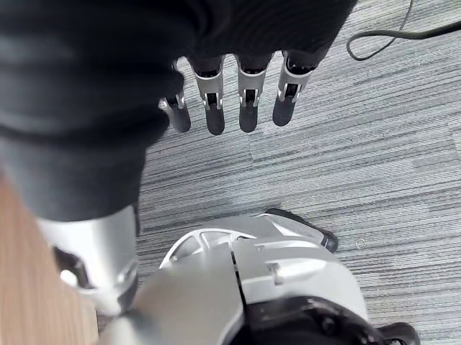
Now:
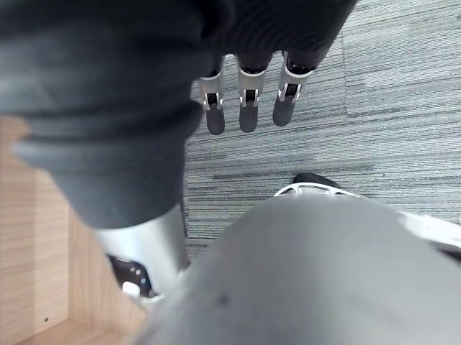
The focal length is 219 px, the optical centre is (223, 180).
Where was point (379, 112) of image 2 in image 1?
[277, 156]
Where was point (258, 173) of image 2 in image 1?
[185, 221]
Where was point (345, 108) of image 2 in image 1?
[249, 155]
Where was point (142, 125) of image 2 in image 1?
on the gripper
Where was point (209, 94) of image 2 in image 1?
on the gripper
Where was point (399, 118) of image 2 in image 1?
[293, 160]
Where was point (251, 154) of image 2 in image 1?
[176, 204]
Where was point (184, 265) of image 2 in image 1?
on the gripper
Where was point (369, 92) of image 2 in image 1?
[267, 139]
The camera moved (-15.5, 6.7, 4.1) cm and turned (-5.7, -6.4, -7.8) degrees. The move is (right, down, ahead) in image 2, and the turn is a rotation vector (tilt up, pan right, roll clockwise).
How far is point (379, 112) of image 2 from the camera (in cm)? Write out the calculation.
Match in image 1: (277, 156)
Lens distortion: small
Without the rotation = (277, 156) rotated by (5.7, 6.4, 7.8) degrees = (309, 142)
Shift in x = 309 - 379 = -70 px
Pixels from centre = 309 - 223 = 86 px
Depth = (focal length * move right - pixels from centre * move ahead) / shift = (219 * (-15.5) - 86 * 4.1) / (-70) = (-3394.5 - 352.6) / (-70) = -3747.1 / (-70) = 53.5 cm
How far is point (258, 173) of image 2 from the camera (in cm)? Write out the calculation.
Match in image 1: (185, 221)
Lens distortion: small
Without the rotation = (185, 221) rotated by (5.7, 6.4, 7.8) degrees = (206, 195)
Shift in x = 206 - 258 = -52 px
Pixels from centre = 206 - 223 = -17 px
Depth = (focal length * move right - pixels from centre * move ahead) / shift = (219 * (-15.5) - (-17) * 4.1) / (-52) = (-3394.5 - (-69.7)) / (-52) = -3324.8 / (-52) = 63.9 cm
